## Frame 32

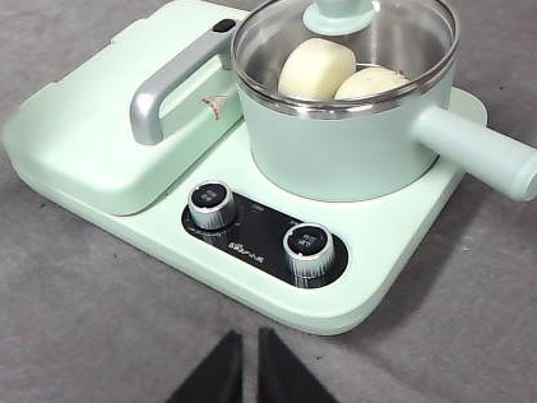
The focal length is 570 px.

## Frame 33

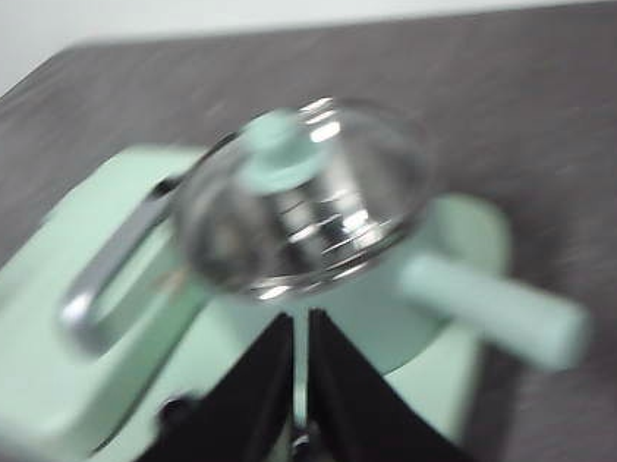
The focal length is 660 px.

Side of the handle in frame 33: right.
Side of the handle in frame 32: left.
